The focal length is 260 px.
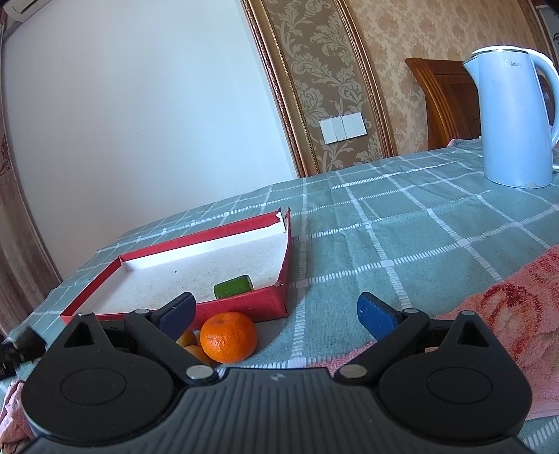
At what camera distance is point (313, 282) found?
10.04 inches

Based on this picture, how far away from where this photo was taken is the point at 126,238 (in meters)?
0.711

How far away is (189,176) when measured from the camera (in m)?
0.936

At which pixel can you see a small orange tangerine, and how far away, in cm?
[229, 336], 17.5 cm

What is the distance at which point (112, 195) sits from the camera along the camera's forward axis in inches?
35.49

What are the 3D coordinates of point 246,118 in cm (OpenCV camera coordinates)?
(-11.1, -42.6, 90.3)

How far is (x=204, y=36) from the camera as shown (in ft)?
2.525

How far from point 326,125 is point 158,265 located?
73.6cm

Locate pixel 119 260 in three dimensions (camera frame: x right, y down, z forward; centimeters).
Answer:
(-28.6, 4.9, 41.4)

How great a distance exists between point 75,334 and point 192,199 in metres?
0.950

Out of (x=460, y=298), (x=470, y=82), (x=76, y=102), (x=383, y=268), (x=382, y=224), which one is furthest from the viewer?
(x=470, y=82)

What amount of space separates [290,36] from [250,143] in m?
0.442

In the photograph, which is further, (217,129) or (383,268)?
(217,129)

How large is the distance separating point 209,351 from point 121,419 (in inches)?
5.90

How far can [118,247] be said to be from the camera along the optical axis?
2.114ft

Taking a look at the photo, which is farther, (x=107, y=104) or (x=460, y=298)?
(x=107, y=104)

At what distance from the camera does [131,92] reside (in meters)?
0.793

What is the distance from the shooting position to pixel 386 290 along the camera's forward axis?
0.681 ft
